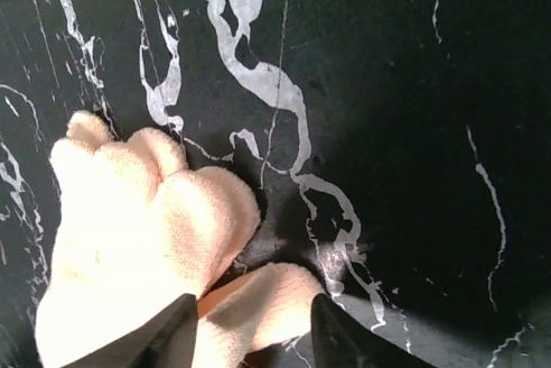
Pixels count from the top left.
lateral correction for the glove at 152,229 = left
